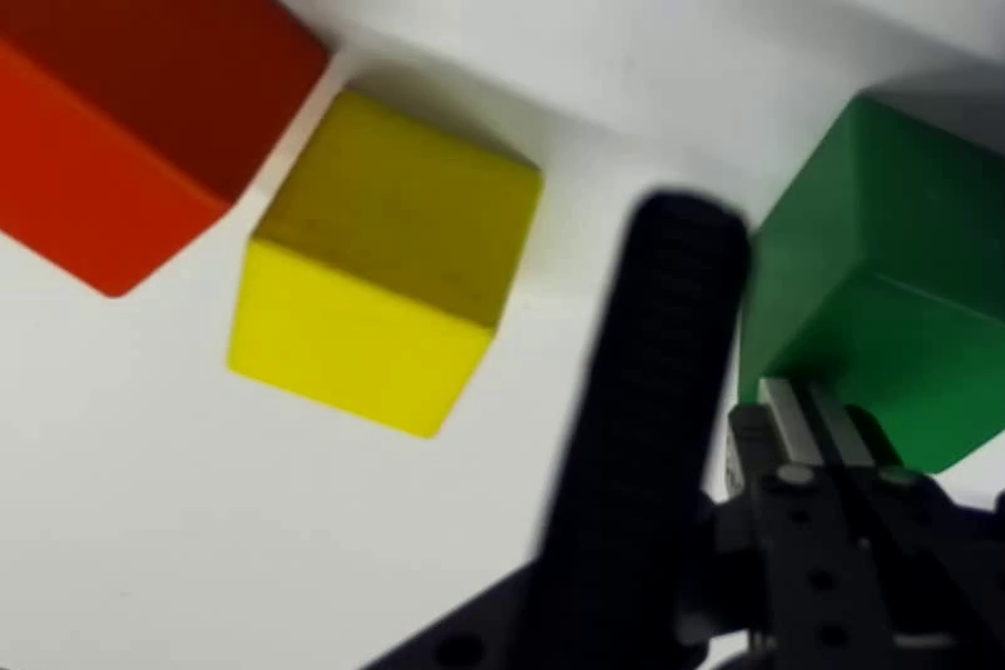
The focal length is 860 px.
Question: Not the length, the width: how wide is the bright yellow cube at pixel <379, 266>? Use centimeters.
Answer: About 4.9 centimeters

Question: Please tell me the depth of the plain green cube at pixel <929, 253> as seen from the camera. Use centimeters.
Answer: About 15.0 centimeters

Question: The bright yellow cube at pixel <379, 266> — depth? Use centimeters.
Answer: About 16.9 centimeters

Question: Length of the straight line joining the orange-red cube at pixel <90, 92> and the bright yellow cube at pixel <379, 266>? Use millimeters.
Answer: About 55 millimeters

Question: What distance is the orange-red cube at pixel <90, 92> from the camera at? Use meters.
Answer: About 0.142 meters

